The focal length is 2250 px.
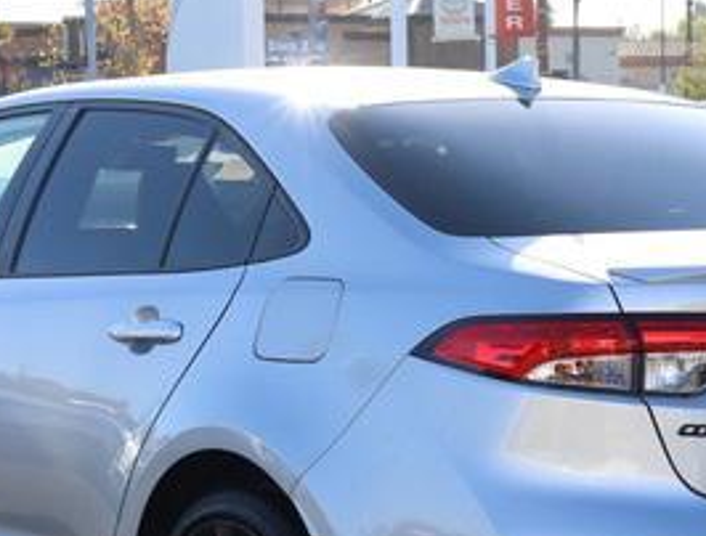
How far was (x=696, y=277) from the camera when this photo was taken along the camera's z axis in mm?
4380

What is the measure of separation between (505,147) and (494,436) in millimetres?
1003

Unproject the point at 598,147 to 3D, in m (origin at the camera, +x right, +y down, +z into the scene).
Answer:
(0.57, -0.28, 5.23)

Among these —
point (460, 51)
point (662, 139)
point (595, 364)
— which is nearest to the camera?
point (595, 364)

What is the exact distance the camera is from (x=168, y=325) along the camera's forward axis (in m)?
5.04

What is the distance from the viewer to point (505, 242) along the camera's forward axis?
4.63 metres

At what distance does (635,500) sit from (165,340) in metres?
1.26

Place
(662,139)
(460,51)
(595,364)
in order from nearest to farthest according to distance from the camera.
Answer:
(595,364)
(662,139)
(460,51)

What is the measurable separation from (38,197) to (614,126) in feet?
4.77

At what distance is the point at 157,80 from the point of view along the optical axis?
5670 mm

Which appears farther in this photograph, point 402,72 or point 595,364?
point 402,72

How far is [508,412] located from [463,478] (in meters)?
0.15

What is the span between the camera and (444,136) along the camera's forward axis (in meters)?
5.11

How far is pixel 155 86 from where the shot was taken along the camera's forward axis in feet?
18.5

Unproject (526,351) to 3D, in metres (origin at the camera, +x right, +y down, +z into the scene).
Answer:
(0.33, 0.16, 4.32)

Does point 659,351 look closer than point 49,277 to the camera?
Yes

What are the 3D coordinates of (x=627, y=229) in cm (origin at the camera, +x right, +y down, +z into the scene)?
(58, -8, 478)

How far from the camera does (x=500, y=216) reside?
4.77 metres

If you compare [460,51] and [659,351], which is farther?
[460,51]

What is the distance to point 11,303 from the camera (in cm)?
555

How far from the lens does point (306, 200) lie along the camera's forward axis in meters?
4.93

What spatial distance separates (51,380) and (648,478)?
1.65 meters

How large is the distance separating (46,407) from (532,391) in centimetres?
147
